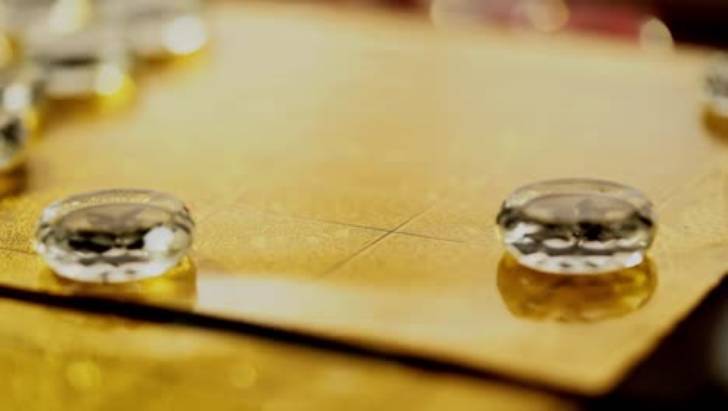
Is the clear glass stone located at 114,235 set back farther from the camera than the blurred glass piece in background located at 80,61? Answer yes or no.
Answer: No
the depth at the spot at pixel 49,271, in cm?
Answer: Around 24.0 cm
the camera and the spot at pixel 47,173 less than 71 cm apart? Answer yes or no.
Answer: Yes
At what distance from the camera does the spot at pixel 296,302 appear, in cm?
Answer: Around 22.8 cm
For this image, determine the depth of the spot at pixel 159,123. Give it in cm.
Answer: Around 31.8 cm
